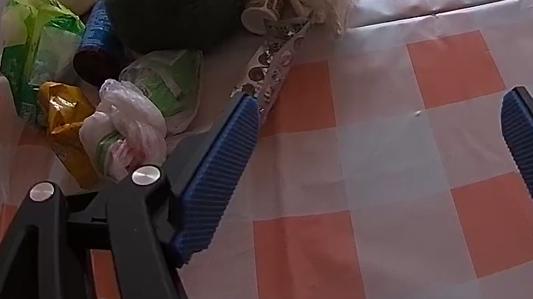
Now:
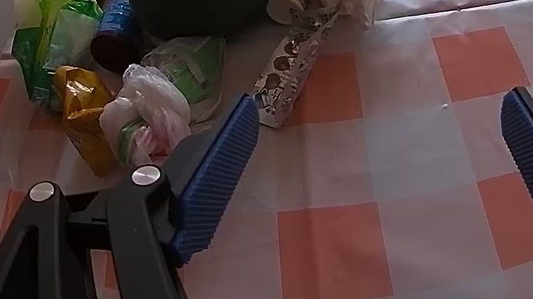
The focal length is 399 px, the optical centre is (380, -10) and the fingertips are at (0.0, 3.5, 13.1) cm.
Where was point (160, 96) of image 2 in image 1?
[134, 110]
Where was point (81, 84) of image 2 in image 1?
[64, 99]
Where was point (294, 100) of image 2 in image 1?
[268, 110]
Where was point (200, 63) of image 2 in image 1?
[175, 76]
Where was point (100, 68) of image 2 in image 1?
[84, 83]
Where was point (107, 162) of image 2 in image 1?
[89, 174]
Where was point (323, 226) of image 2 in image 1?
[297, 236]
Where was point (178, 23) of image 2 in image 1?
[153, 37]
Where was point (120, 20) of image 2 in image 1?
[100, 35]
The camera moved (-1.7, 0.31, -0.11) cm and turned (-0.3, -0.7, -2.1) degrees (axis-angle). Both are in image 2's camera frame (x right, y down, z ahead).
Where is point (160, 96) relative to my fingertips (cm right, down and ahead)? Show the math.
In image 1: (134, 110)
Lens distortion: too large to triangulate
Depth: about 18.1 cm
Right of the camera: about -11.6 cm
Down from the camera: about 5.6 cm
From the fingertips = (right, down, depth) - fingertips = (-11.6, 5.6, 18.1) - (0.0, 3.5, 13.1) = (-11.6, 2.1, 5.0) cm
Would closing now pinch that exact spot? no
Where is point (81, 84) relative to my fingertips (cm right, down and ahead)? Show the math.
In image 1: (64, 99)
Lens distortion: too large to triangulate
Depth: about 20.4 cm
Right of the camera: about -19.8 cm
Down from the camera: about 6.2 cm
From the fingertips = (right, down, depth) - fingertips = (-19.8, 6.2, 20.4) - (0.0, 3.5, 13.1) = (-19.8, 2.7, 7.3) cm
Would closing now pinch that exact spot? no
